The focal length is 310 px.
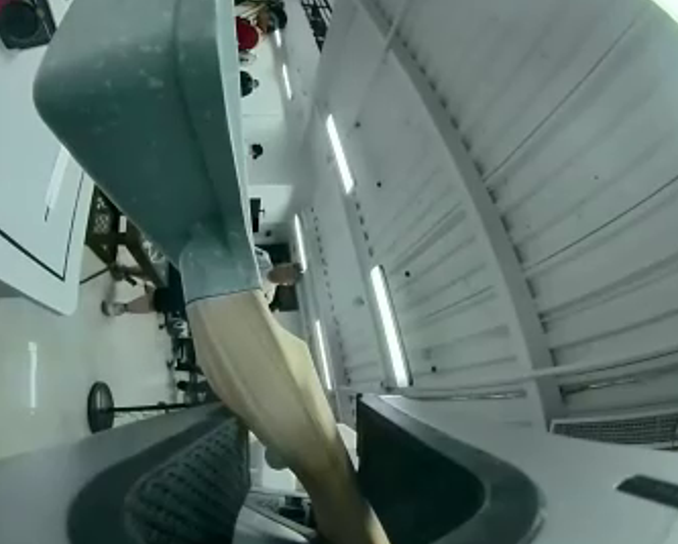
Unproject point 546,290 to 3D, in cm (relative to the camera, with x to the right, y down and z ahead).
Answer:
(141.9, 13.9, 194.5)

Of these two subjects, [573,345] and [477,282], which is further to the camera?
[477,282]

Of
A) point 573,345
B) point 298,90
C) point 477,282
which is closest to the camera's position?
point 573,345

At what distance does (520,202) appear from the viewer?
208.5 cm

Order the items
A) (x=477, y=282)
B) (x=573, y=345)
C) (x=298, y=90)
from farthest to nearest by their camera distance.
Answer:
1. (x=298, y=90)
2. (x=477, y=282)
3. (x=573, y=345)

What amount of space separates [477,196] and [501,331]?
1063 millimetres

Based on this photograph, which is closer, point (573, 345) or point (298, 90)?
point (573, 345)

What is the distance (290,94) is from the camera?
3.97 m

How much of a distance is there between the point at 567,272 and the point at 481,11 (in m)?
2.24

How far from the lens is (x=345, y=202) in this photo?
4.16m

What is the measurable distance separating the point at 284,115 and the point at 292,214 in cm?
144.3

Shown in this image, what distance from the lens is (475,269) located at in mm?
2537

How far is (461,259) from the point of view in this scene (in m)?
2.71

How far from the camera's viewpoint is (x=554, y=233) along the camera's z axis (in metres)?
1.84

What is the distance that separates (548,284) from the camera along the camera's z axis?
1.93 m

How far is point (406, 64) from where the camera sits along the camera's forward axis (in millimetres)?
2928

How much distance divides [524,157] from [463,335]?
155.5 cm

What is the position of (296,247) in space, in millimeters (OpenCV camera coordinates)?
(-608, -347, 4348)

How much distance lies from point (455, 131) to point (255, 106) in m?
2.66

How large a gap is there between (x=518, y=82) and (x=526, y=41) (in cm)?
31.2

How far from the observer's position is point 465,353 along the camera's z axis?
2.69m

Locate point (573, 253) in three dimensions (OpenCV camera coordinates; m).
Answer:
(1.481, -0.095, 1.740)
